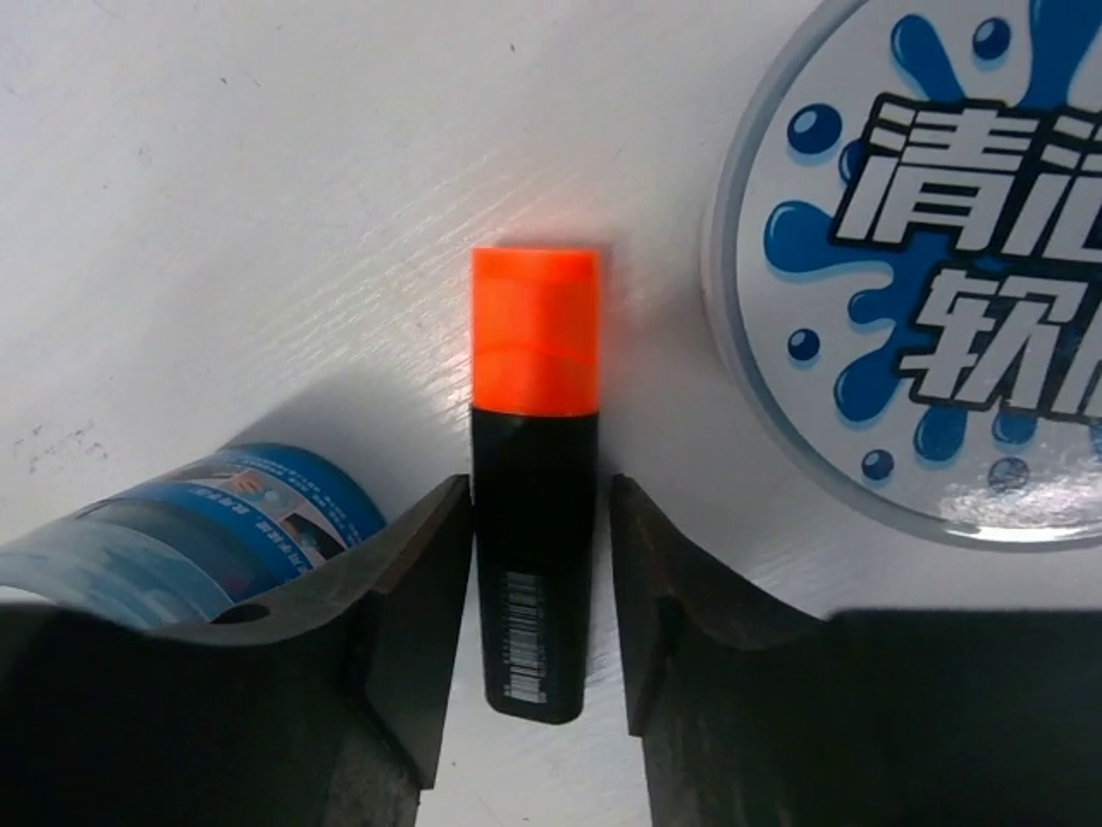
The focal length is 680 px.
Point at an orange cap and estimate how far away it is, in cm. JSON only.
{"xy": [538, 297], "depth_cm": 12.4}
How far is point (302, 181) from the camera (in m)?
0.15
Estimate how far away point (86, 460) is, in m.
0.18
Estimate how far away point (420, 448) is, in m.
0.16
